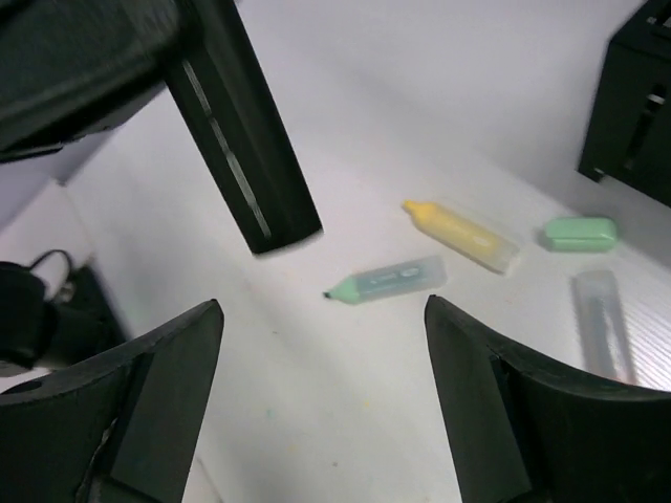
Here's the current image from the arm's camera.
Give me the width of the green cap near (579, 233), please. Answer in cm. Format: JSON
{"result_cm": 2.4}
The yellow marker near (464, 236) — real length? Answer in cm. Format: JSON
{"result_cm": 9.9}
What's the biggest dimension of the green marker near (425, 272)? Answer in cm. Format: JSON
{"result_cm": 10.1}
